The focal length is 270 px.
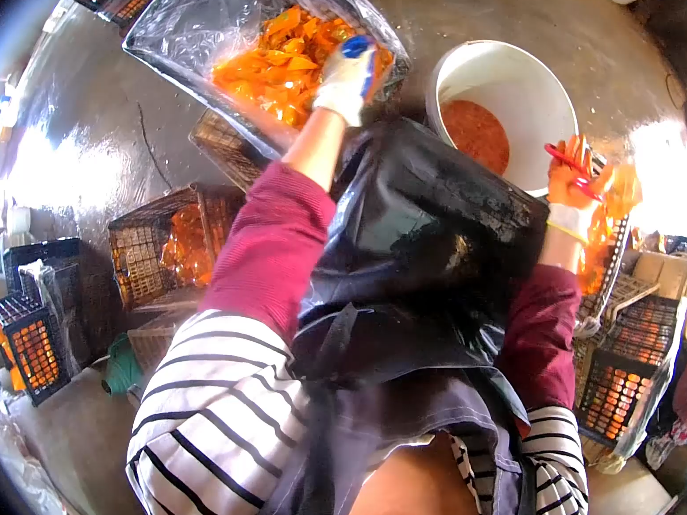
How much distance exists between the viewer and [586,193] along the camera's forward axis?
24.8 cm

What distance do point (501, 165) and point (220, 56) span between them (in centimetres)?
74.4

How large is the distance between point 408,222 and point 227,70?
46.0cm

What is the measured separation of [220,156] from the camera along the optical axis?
553 mm

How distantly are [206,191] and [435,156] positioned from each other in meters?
0.547

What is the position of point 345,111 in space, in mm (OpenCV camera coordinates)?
(0, -185, 310)

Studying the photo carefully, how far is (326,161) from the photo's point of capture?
318mm

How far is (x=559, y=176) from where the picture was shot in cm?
29.0

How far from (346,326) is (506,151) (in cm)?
72.5

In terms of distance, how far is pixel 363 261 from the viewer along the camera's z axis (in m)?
0.381

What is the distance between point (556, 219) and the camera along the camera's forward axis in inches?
11.14

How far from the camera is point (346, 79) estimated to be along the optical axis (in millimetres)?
293

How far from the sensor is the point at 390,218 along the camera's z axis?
1.158 feet

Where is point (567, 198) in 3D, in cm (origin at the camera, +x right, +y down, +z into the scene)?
(30.1, -7.9, 26.9)

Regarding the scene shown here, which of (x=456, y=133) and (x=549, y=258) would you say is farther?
(x=456, y=133)

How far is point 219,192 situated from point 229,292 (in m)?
0.507

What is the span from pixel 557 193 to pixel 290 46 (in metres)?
0.542

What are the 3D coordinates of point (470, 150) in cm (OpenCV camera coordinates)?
(33.5, -28.6, 63.1)

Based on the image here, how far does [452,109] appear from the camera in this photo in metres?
0.615

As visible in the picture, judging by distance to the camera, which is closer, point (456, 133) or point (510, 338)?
point (510, 338)
